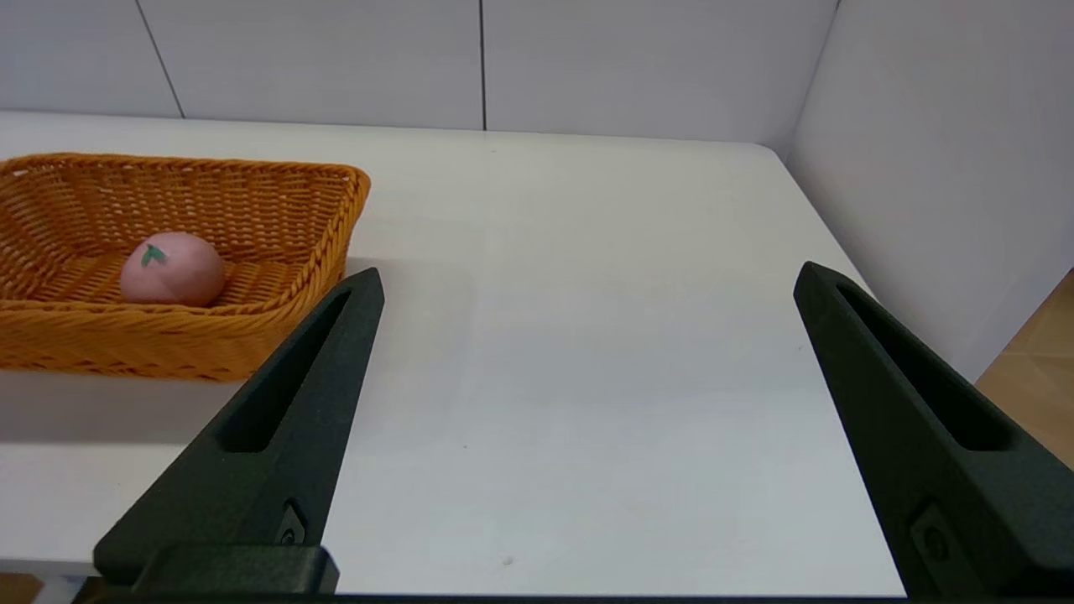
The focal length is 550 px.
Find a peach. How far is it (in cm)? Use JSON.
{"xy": [173, 268], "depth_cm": 37.6}
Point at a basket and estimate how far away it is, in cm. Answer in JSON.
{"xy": [276, 217], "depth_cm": 42.9}
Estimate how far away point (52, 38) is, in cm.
57.9
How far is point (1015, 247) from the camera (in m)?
0.35
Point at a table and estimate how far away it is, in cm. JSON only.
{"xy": [587, 352], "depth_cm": 39.1}
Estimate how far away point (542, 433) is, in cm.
34.0
